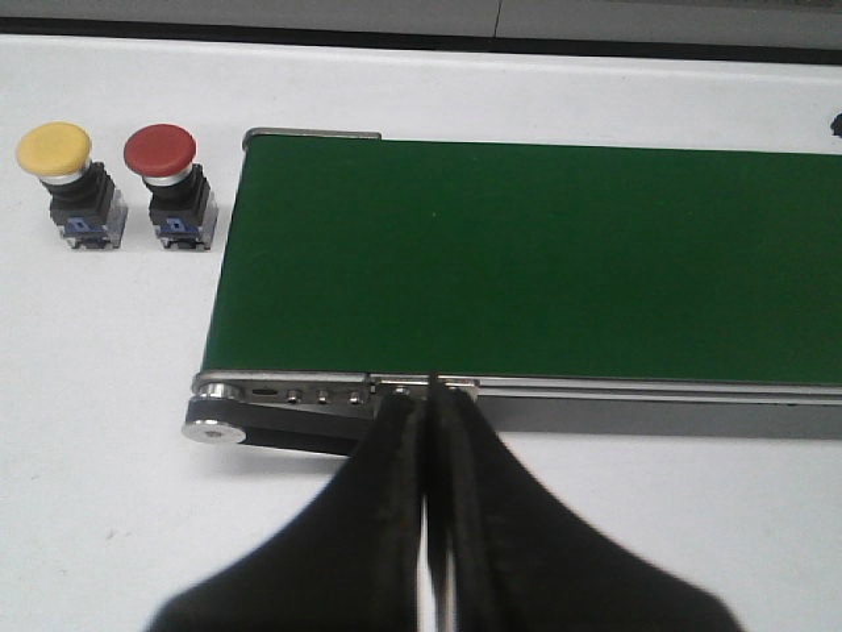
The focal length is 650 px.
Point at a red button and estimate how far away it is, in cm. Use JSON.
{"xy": [159, 150], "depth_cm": 36.1}
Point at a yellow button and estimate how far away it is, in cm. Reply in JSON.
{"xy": [57, 148], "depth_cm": 35.8}
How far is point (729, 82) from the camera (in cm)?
52.9
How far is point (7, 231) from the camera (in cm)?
41.7
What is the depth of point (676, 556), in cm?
33.3
